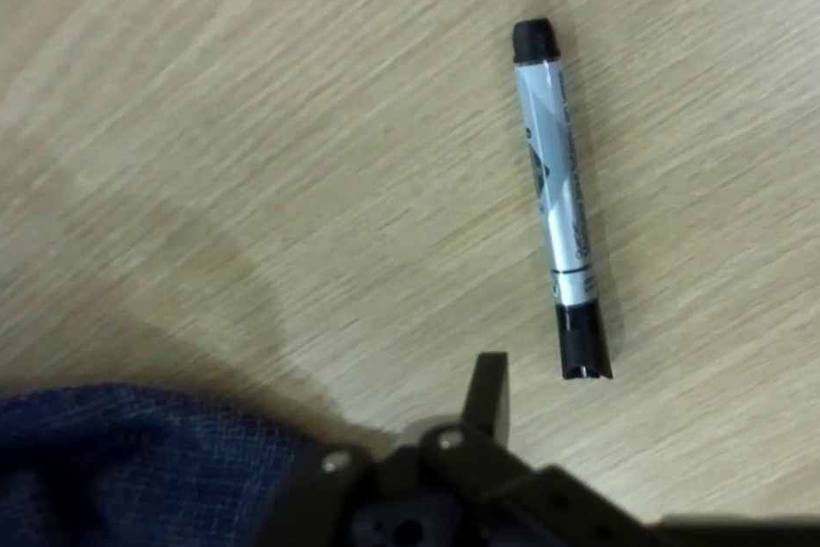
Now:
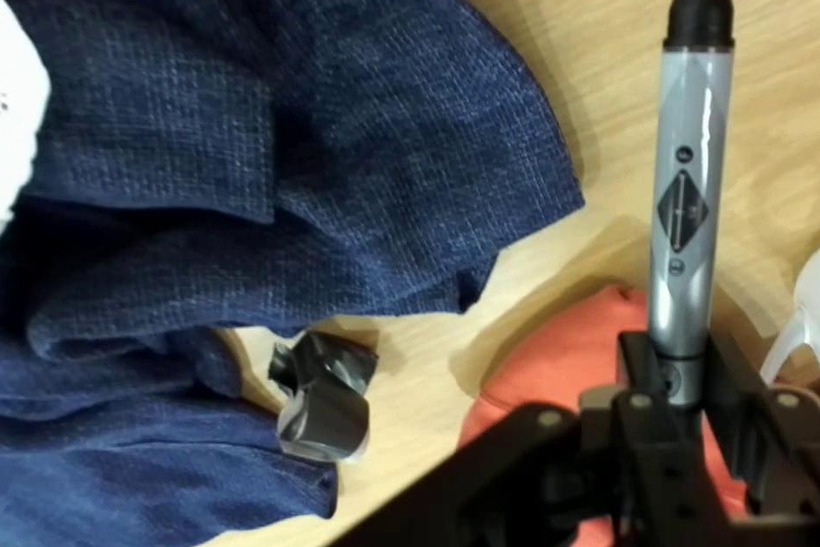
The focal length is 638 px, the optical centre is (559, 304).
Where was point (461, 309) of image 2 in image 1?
out of view
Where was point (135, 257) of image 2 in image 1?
out of view
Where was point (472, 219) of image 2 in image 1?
out of view
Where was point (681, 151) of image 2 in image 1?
moved
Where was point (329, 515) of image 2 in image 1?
out of view
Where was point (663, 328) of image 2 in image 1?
moved
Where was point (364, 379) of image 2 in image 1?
out of view
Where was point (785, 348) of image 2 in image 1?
out of view
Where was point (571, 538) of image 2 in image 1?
on the gripper
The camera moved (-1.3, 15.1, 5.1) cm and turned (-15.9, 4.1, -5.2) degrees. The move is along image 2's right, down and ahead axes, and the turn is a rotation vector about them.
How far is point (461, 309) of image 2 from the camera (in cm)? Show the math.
Same point in image 1: out of view, so can't triangulate
Depth ≈ 36.8 cm
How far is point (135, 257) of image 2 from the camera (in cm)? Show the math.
Same point in image 1: out of view, so can't triangulate
Depth ≈ 31.4 cm
